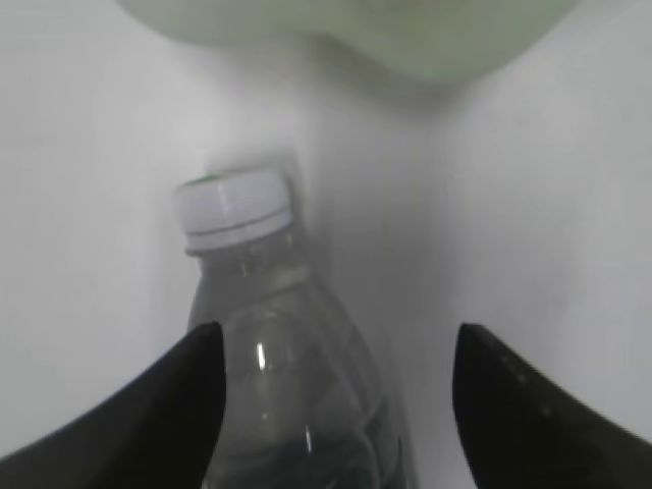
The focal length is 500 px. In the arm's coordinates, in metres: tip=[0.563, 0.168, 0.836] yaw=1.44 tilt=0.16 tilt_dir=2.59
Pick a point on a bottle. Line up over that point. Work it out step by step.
Bottle: at (309, 340)
Spot straight below the gripper: (323, 283)
Offset right in the picture ≈ -0.005 m
Offset up in the picture ≈ -0.015 m
Picture right, in the arm's axes = (cos(yaw), sin(yaw)) = (cos(1.44), sin(1.44)) = (0.130, 0.991)
Picture up, in the arm's axes = (-sin(yaw), cos(yaw)) = (-0.991, 0.130)
Move = offset right * picture right + offset up * picture up = -0.005 * (0.130, 0.991) + (-0.015) * (-0.991, 0.130) = (0.014, -0.007) m
Target = tip + move = (0.563, 0.168) + (0.014, -0.007) = (0.577, 0.161) m
Length of the move = sqrt(0.014^2 + (-0.007)^2) = 0.016 m
Lined up before moving (within 0.02 m)? 0.016 < 0.02, so yes
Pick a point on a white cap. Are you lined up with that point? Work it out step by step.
White cap: at (231, 208)
Spot straight below the gripper: (323, 283)
Offset right in the picture ≈ -0.029 m
Offset up in the picture ≈ 0.028 m
Picture right, in the arm's axes = (cos(yaw), sin(yaw)) = (cos(1.44), sin(1.44)) = (0.130, 0.991)
Picture up, in the arm's axes = (-sin(yaw), cos(yaw)) = (-0.991, 0.130)
Move = offset right * picture right + offset up * picture up = -0.029 * (0.130, 0.991) + 0.028 * (-0.991, 0.130) = (-0.032, -0.025) m
Target = tip + move = (0.563, 0.168) + (-0.032, -0.025) = (0.531, 0.143) m
Length of the move = sqrt((-0.032)^2 + (-0.025)^2) = 0.041 m
Lined up (within 0.02 m)? 0.041 >= 0.02, so no
